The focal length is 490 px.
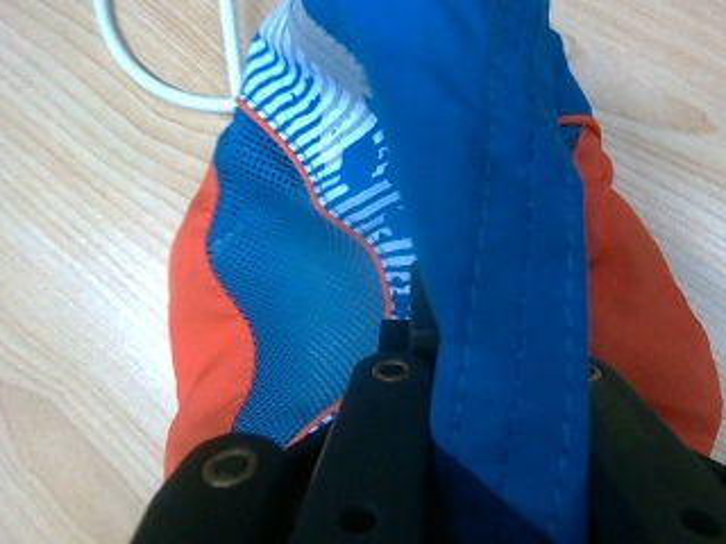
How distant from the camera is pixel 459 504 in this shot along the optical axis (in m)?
0.062

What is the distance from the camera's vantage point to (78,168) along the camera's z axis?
0.679ft

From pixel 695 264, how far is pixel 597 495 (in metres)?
0.120

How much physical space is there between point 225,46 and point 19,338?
0.452ft

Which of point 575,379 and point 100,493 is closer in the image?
point 575,379

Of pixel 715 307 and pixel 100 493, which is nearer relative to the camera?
pixel 715 307

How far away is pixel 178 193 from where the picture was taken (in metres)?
0.194

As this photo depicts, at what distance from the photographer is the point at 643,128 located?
15.6 cm

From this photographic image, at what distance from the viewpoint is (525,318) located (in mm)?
68

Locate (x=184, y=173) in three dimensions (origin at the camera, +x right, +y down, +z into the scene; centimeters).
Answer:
(-6.7, -3.8, 19.5)

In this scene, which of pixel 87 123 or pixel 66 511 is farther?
pixel 87 123

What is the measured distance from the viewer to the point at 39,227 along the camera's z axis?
206mm

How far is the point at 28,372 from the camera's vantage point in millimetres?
197

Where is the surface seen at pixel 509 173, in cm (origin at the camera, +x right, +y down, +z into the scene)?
(2.4, -1.6, 7.7)

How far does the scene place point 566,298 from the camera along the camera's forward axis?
70mm

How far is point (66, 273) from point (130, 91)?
0.076 meters
